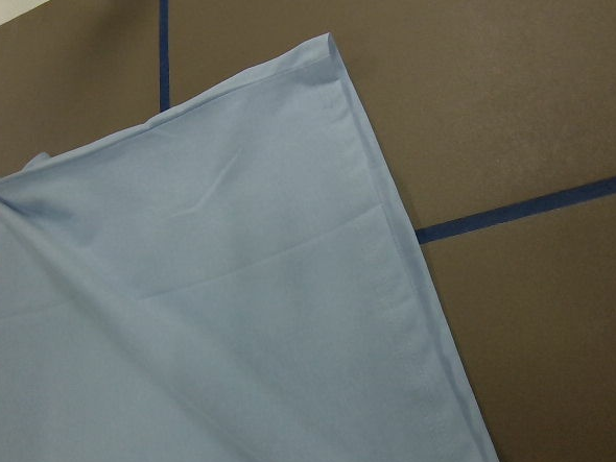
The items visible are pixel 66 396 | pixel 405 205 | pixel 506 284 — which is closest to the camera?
pixel 506 284

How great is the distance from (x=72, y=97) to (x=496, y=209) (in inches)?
16.08

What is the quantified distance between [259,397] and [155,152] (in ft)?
0.74

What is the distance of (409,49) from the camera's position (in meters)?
0.36

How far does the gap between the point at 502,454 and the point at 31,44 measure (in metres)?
0.59

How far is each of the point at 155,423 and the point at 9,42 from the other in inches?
19.10

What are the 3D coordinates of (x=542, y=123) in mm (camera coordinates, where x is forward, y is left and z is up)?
(303, -147, 67)

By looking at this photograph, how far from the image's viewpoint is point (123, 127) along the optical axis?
43.3cm

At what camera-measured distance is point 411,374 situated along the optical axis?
27.3 centimetres

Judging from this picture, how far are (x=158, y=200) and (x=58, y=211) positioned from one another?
102 mm

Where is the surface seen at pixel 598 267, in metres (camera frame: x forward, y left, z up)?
(0.262, -0.157, -0.020)

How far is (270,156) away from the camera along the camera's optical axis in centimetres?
36.5

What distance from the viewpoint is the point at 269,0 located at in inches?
16.94

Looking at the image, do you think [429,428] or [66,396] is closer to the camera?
[429,428]

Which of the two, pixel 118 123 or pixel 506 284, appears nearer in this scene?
pixel 506 284

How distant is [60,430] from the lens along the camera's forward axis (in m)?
0.34

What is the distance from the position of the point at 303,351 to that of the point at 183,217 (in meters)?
0.15

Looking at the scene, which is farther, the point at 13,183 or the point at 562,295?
the point at 13,183

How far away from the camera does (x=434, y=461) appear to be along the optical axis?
0.25m

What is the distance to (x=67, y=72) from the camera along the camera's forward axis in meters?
0.49

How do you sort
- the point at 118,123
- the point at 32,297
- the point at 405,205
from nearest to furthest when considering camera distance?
the point at 405,205 < the point at 32,297 < the point at 118,123

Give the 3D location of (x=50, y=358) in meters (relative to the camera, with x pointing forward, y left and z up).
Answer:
(0.361, 0.194, -0.096)

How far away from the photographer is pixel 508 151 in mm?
304
